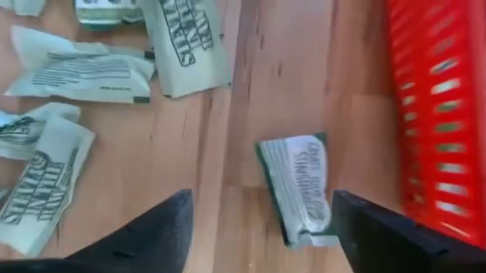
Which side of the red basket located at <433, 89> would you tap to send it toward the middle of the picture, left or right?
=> Right
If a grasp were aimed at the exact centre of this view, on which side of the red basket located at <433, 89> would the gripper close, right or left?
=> Left
